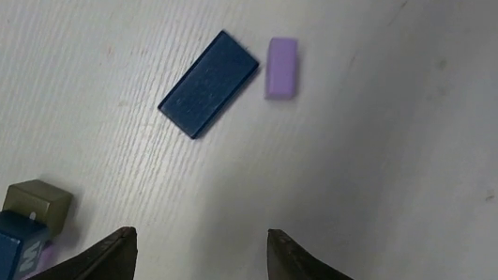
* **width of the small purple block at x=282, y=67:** 1.7 cm
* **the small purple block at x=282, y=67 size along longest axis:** 3.2 cm
